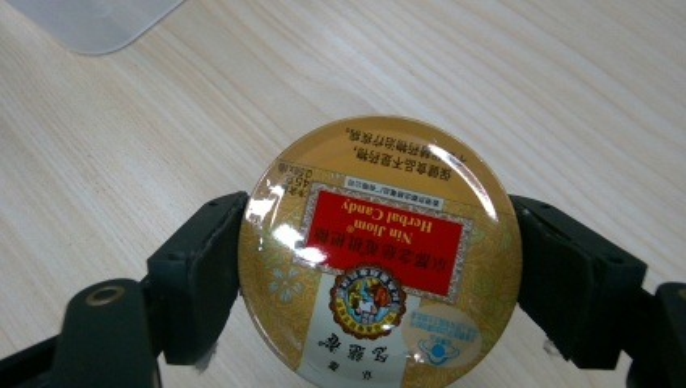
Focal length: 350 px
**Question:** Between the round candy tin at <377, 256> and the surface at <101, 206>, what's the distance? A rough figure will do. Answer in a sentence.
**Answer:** The 3D distance between the round candy tin at <377, 256> and the surface at <101, 206> comes to 15 centimetres.

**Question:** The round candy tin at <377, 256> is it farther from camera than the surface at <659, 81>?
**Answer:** No

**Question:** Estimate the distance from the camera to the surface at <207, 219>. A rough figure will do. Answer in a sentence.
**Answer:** Along the camera's viewing axis, the surface at <207, 219> is 8 centimetres out.

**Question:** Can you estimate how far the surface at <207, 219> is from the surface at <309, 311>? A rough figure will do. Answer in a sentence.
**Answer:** The surface at <309, 311> and the surface at <207, 219> are 3 centimetres apart.

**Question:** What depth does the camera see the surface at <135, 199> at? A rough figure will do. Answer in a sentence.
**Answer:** The estimated depth of the surface at <135, 199> from the camera is 16 centimetres.

